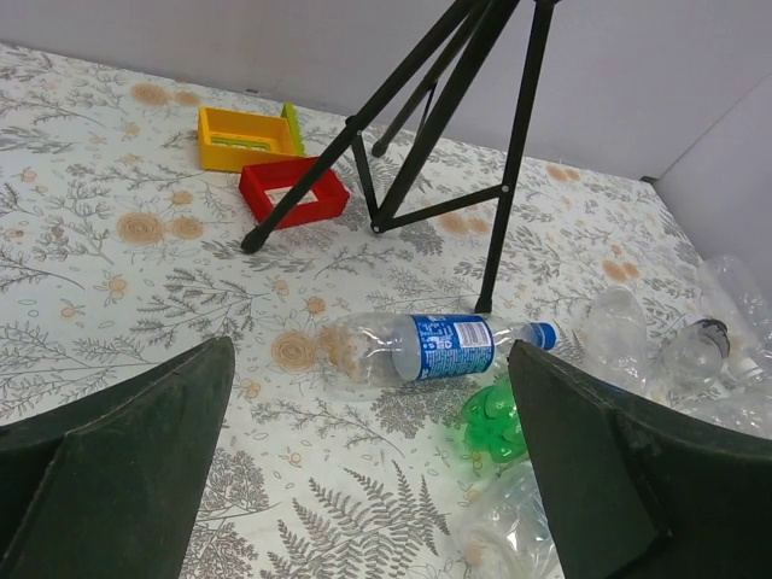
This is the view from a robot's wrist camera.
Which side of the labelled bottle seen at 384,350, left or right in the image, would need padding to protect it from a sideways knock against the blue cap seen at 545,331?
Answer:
right
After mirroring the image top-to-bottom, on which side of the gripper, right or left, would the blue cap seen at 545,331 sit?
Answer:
right
